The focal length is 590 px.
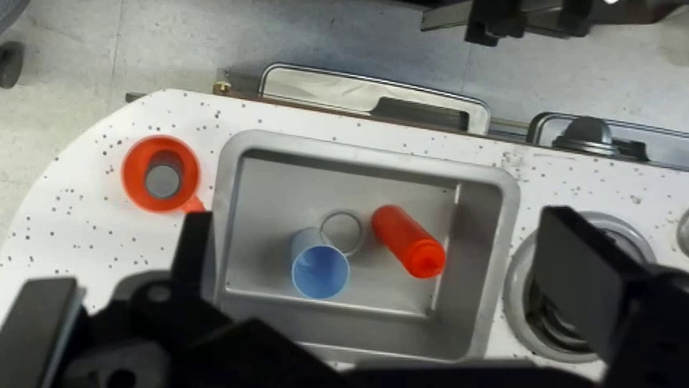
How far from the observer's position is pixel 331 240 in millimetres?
562

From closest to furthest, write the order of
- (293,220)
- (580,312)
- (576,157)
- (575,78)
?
(580,312) → (576,157) → (293,220) → (575,78)

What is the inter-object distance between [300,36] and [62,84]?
405mm

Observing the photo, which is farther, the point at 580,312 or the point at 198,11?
the point at 198,11

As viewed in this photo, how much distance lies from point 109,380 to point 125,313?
14mm

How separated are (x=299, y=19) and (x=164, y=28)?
22.6cm

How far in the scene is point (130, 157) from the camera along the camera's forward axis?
403mm

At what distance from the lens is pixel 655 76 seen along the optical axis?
1.135 m

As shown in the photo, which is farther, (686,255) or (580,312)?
(686,255)

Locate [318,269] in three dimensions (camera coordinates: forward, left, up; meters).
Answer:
(0.514, 0.024, -0.065)

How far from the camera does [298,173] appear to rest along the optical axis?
54.1 centimetres

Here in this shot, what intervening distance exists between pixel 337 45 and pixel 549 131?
0.466m

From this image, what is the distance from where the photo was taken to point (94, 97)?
0.948 meters

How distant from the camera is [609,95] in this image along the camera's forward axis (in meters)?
1.123

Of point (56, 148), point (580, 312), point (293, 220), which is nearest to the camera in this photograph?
point (580, 312)

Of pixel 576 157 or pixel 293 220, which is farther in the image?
pixel 293 220

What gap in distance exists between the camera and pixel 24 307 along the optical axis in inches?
3.92

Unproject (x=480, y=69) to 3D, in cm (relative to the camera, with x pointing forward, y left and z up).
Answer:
(106.0, -23.3, 21.8)

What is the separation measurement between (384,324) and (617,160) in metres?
0.244

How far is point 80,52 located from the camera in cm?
92.9

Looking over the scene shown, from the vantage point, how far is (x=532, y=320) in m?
0.526

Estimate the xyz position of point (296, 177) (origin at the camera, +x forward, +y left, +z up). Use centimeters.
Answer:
(54.1, 4.5, 1.5)

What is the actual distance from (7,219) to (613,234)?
0.906 m
